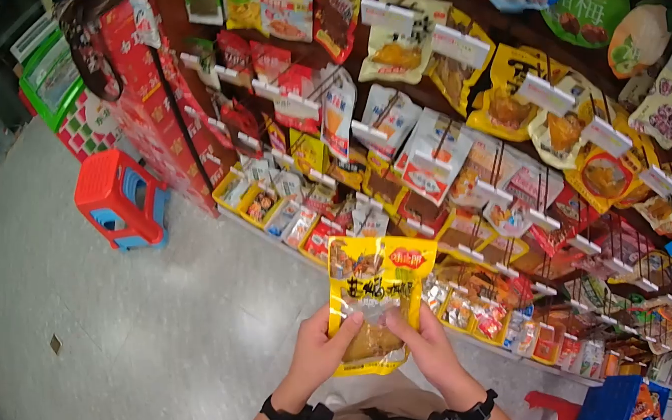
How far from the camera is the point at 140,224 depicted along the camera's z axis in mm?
1455

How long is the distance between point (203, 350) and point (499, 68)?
1763mm

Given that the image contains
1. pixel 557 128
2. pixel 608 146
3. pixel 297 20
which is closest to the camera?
pixel 608 146

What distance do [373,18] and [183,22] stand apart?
0.78 m

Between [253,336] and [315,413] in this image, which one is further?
[253,336]

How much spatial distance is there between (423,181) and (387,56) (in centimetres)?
39.9

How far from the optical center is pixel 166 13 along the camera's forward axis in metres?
0.75

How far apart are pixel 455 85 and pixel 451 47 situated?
8.37 inches

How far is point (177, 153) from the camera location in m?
1.20

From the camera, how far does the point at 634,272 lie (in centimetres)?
67.7

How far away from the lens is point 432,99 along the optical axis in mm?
682

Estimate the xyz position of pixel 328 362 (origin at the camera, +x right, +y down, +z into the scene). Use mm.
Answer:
(-13, 203, 378)

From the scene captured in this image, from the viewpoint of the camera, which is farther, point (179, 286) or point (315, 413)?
point (179, 286)

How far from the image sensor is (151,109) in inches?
36.28

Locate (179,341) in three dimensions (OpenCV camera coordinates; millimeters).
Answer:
(-899, 739, 1482)

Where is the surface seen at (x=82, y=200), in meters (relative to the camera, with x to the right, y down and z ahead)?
(-1.298, -0.035, 1.186)

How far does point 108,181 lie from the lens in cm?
119.7

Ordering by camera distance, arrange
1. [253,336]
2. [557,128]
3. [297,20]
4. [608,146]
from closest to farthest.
[608,146] < [557,128] < [297,20] < [253,336]

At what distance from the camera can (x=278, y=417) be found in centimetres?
36.3

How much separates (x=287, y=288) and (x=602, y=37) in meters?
1.64

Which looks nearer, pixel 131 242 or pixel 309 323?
pixel 309 323

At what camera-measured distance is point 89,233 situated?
165.3 cm

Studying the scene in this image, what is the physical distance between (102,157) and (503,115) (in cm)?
165.3
